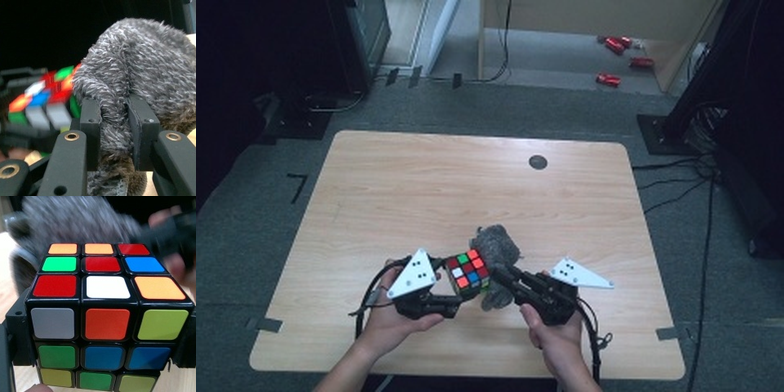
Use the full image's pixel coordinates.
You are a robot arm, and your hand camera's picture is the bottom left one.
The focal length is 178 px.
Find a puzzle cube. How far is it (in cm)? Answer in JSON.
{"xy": [105, 318], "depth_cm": 6.8}
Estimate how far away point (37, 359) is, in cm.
8.5
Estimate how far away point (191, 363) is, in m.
0.079
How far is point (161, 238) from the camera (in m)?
0.123
